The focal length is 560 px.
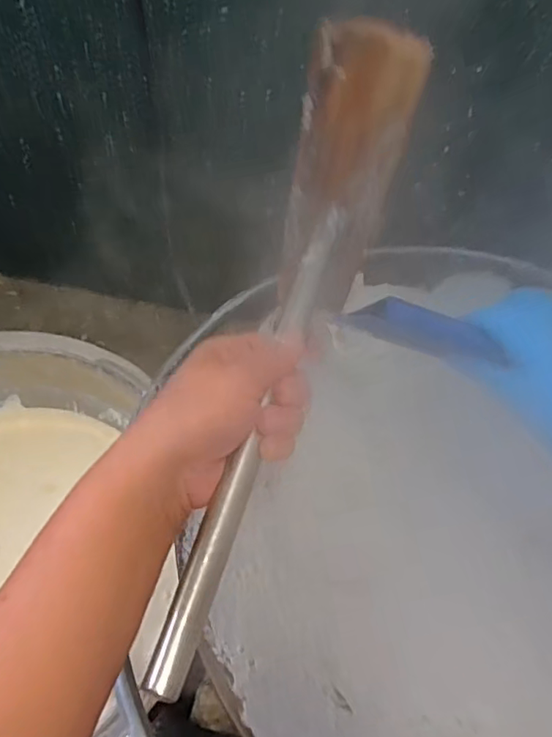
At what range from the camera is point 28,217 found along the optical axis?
3.852ft

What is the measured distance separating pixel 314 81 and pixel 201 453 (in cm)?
20.4

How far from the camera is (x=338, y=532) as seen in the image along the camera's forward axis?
1.578ft

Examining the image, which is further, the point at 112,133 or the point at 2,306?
the point at 2,306

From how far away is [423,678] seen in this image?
429mm

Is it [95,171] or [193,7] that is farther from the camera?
[95,171]

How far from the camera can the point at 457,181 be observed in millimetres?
917

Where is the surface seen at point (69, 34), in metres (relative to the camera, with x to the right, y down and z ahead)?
(-0.303, -0.490, 0.820)

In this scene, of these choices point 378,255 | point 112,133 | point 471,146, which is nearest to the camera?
point 378,255

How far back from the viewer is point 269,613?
17.53 inches

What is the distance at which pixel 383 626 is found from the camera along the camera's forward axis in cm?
44.8

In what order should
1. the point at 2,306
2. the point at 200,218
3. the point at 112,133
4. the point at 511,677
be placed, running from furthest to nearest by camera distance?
the point at 2,306, the point at 200,218, the point at 112,133, the point at 511,677

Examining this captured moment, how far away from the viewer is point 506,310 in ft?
1.170

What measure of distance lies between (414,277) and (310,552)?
35.3cm

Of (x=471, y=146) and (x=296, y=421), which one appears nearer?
(x=296, y=421)

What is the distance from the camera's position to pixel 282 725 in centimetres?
40.1

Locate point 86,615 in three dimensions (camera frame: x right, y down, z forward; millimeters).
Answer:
(-81, 106, 240)

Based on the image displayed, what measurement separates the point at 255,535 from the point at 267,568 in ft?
0.092

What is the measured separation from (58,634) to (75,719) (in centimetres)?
4.0

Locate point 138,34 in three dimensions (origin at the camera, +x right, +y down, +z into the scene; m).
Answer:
(-0.200, -0.485, 0.808)

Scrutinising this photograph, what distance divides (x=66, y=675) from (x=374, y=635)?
28.0 cm

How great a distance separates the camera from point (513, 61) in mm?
738

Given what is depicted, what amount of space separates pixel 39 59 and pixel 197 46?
0.255 meters
